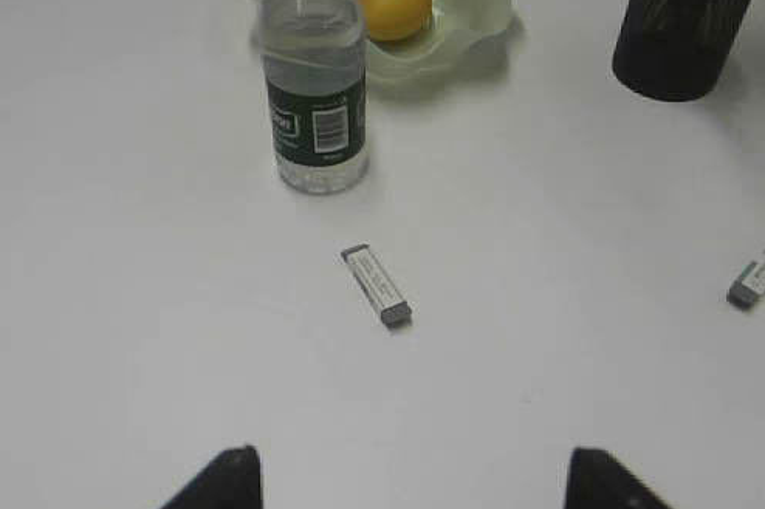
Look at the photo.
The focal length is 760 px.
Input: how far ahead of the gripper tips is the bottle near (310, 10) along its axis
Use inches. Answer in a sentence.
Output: Projected onto the approach axis, the distance from the fingertips to the bottle near (310, 10) comes to 12.9in.
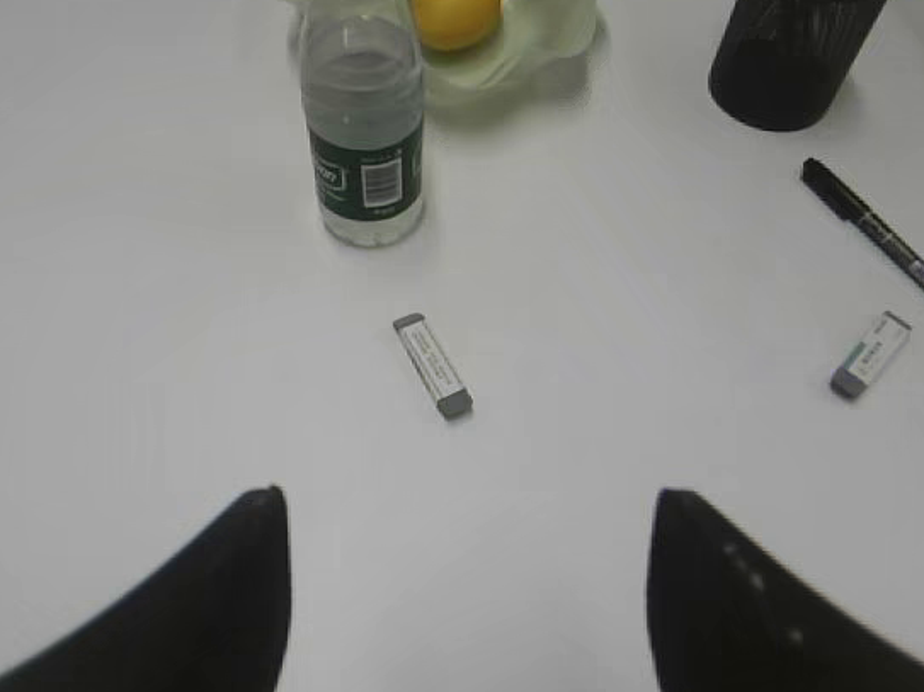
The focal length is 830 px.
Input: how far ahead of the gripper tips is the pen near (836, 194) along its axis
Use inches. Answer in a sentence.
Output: Projected onto the approach axis, the distance from the fingertips to the pen near (836, 194) comes to 15.0in.
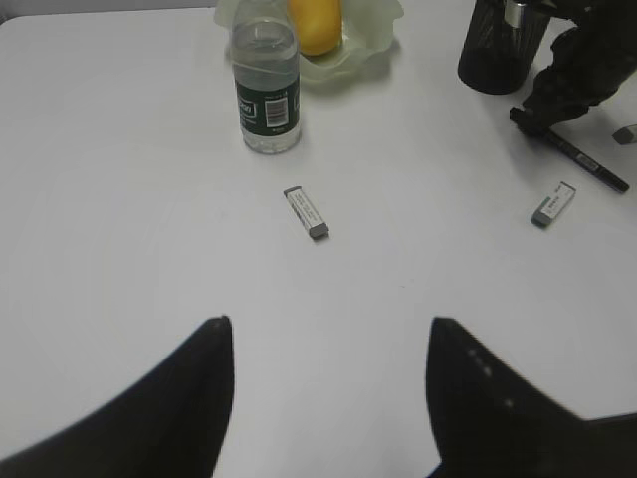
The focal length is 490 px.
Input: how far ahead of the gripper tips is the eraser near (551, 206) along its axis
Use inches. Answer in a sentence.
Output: Projected onto the approach axis, the distance from the fingertips to the eraser near (551, 206) comes to 12.4in.
